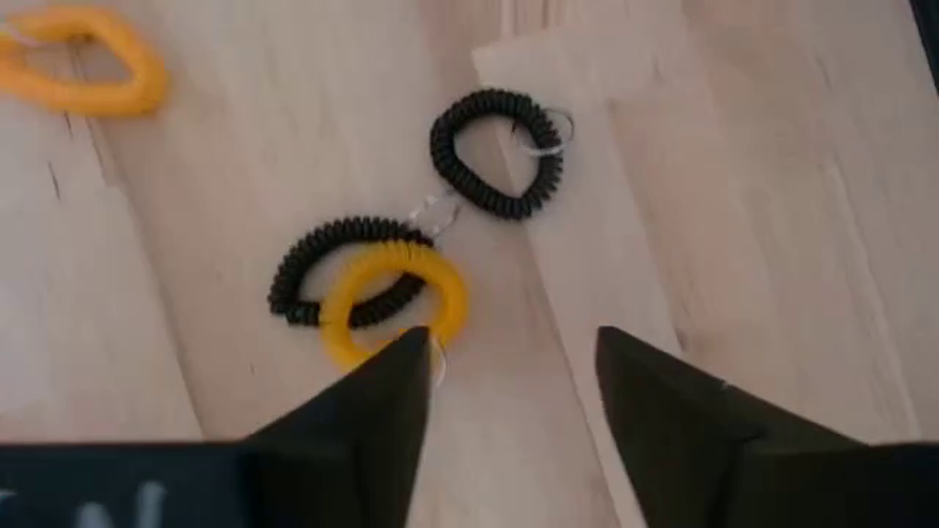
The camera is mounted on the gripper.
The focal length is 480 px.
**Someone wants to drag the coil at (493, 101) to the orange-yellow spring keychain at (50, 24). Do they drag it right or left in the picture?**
left

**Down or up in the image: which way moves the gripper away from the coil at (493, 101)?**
down

